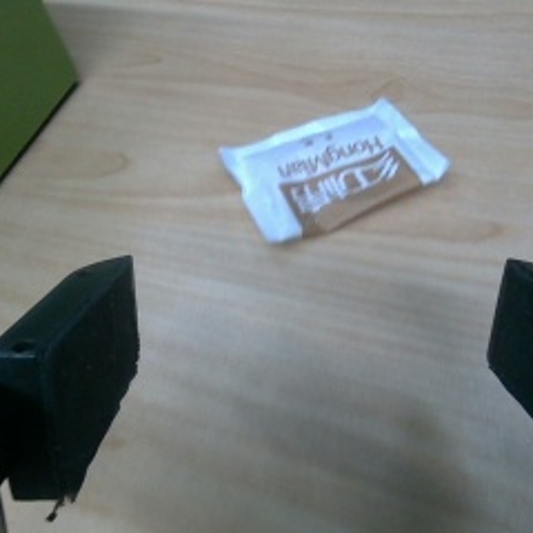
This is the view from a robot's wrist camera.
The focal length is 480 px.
Taking its longest dimension, the small white packet measures about 6.8 centimetres.
